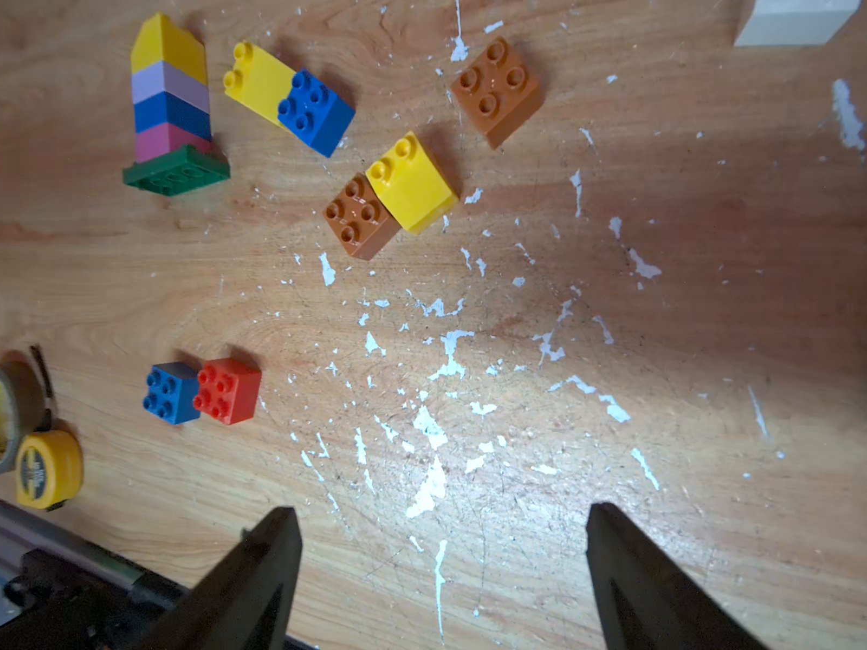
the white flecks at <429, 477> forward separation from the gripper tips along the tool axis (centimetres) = 8.6
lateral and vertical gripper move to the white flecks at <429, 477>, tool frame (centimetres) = left by 0.8 / down by 8.2
